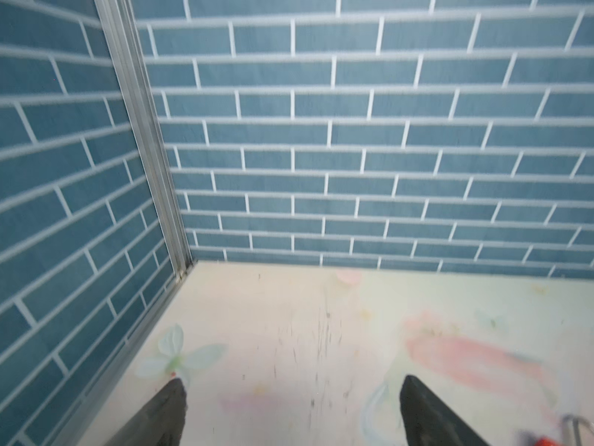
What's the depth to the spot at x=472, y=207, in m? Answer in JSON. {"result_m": 0.474}
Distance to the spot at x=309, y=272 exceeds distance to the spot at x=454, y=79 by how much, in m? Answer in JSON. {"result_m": 0.098}
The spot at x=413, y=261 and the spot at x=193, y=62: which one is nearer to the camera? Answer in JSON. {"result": "spot at x=193, y=62"}
